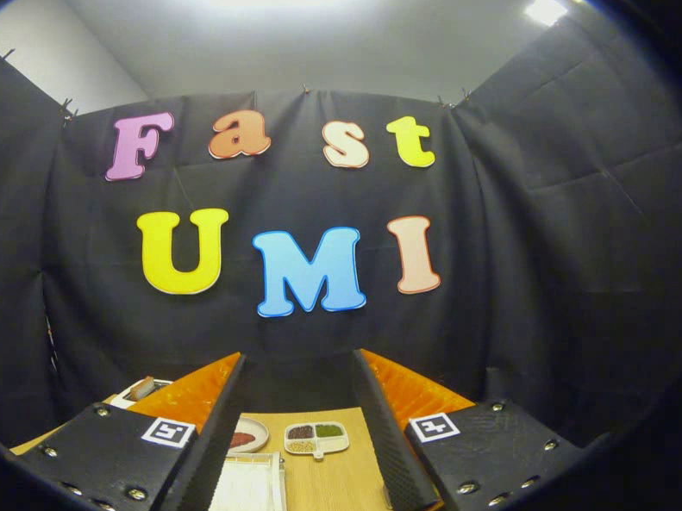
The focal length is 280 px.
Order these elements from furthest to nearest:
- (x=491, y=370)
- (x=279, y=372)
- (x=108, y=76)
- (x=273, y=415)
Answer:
(x=108, y=76) > (x=491, y=370) > (x=279, y=372) > (x=273, y=415)

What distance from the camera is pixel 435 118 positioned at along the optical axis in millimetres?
1225

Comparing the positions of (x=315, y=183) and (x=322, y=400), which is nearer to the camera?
(x=322, y=400)

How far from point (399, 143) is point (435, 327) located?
0.867m

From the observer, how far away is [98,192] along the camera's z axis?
71.7cm

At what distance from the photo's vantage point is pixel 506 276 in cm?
93.5

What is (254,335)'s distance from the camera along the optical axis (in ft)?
2.643

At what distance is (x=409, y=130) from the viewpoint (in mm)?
1157

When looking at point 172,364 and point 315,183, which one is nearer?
point 172,364

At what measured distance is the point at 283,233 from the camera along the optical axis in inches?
35.48

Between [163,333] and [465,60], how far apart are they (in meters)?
3.183

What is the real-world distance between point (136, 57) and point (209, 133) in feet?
7.307

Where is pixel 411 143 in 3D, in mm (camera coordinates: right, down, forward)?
(330, -561, 1139)

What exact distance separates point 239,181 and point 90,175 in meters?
0.617

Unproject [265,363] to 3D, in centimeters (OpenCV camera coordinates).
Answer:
(-22.3, 38.7, 79.5)

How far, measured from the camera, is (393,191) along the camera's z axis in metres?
1.052

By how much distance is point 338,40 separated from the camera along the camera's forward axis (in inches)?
68.49

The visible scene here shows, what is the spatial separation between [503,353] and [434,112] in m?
1.311

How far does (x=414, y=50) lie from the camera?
1.812 m

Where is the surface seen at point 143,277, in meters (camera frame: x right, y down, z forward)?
(-0.615, 0.089, 0.731)

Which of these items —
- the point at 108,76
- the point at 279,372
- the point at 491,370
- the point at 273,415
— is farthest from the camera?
the point at 108,76

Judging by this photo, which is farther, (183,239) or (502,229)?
(502,229)

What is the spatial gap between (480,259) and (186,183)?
3.761 ft
